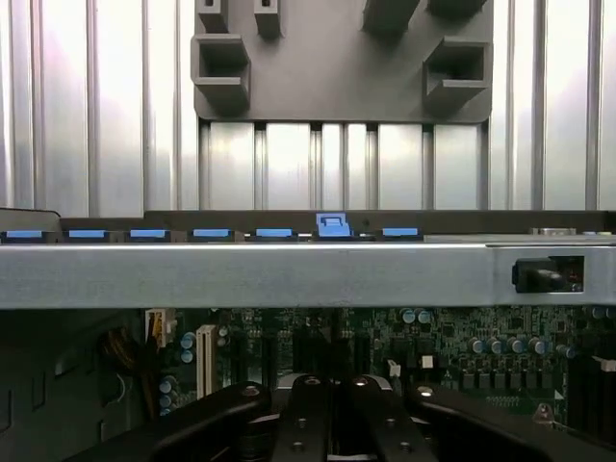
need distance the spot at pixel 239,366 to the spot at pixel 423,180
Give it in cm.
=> 18.1 cm
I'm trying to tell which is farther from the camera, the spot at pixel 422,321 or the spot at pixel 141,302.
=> The spot at pixel 422,321
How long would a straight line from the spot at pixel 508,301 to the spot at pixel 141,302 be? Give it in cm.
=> 9.9 cm
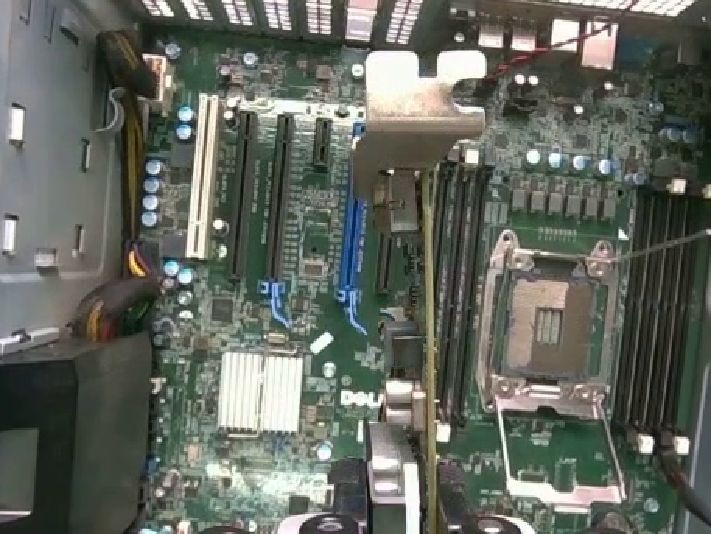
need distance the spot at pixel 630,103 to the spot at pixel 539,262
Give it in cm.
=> 10.5 cm
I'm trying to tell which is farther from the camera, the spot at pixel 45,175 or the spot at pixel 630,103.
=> The spot at pixel 630,103
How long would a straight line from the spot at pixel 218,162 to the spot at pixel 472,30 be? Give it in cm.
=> 15.4 cm
